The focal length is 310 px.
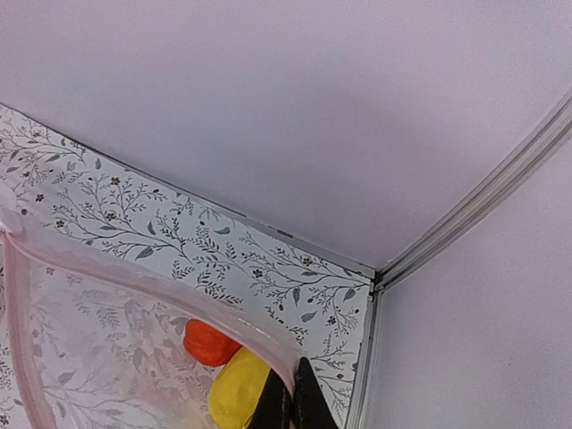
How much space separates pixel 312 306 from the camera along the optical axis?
18.62 inches

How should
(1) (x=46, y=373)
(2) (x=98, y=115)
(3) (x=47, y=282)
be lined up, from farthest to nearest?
(2) (x=98, y=115)
(3) (x=47, y=282)
(1) (x=46, y=373)

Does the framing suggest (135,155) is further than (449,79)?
Yes

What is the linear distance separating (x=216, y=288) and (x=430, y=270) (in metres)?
0.34

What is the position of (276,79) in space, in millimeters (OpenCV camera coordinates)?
(-13, -159, 341)

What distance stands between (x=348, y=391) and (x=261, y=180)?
35.5 cm

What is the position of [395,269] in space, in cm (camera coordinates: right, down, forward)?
(19.9, 10.4, 53.0)

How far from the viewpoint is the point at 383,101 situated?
0.33m

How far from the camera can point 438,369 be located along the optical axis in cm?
33.5

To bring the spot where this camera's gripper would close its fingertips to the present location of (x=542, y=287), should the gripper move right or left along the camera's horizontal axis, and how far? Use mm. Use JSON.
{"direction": "right", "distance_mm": 270}

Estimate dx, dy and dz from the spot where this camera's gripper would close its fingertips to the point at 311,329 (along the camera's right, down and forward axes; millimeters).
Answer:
(36, 128, 355)

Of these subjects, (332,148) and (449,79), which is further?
(332,148)

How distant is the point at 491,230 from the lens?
14.02 inches

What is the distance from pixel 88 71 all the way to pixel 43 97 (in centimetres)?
17.4

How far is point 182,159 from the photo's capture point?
1.566ft

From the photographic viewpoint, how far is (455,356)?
32.0 centimetres

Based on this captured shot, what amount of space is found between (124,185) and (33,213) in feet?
0.57

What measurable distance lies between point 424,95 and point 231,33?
0.23 meters

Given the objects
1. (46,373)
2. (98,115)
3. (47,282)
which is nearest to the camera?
(46,373)

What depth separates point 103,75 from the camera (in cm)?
38.2

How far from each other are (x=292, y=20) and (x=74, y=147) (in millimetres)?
474

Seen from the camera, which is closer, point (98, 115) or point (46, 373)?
point (46, 373)

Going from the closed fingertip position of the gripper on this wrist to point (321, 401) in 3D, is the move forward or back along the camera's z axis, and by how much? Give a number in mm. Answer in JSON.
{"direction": "back", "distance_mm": 27}

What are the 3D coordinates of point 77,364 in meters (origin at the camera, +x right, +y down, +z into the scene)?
(-0.277, 0.200, 0.301)

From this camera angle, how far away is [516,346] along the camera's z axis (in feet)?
0.79

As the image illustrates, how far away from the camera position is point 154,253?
0.43 m

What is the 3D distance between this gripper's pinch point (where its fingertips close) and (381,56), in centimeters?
31.3
